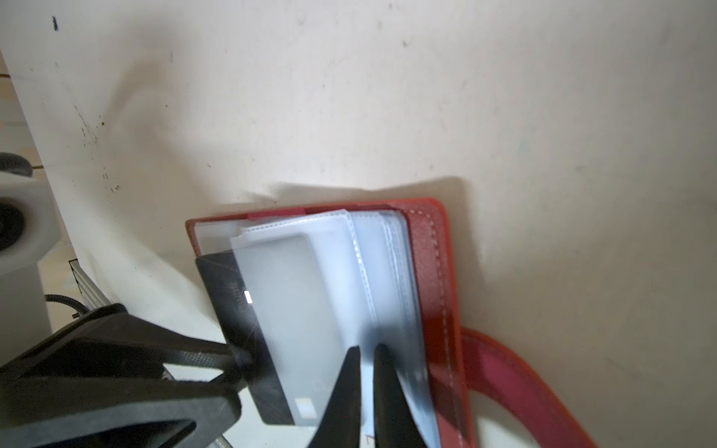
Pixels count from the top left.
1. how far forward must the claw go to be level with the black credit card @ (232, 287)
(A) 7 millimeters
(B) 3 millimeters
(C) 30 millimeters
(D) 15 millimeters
(C)
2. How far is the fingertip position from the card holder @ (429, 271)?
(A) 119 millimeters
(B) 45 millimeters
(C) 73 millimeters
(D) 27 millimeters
(B)
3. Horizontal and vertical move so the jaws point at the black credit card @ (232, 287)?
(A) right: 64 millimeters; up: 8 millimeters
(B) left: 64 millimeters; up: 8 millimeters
(B)
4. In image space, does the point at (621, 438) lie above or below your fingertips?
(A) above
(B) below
(B)
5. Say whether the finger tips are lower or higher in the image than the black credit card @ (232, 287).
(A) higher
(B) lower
(B)
